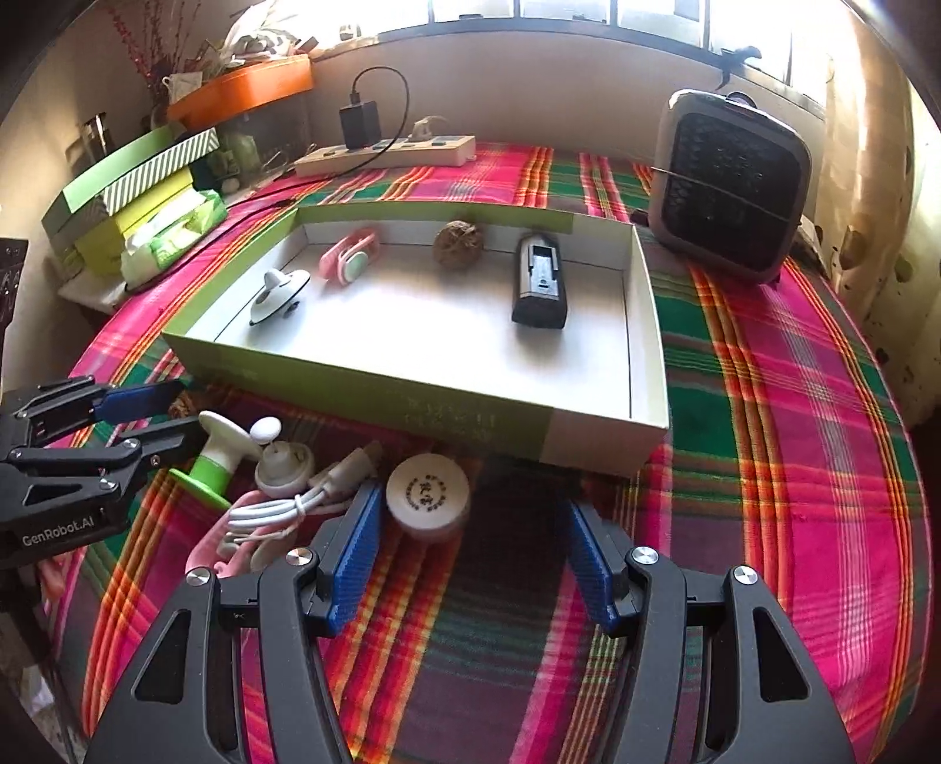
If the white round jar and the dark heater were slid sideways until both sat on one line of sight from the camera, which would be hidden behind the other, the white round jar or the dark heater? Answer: The dark heater.
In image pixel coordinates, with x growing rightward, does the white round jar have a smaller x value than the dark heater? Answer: Yes.
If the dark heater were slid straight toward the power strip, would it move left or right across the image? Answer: Left.
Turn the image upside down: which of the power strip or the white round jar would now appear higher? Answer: The white round jar.
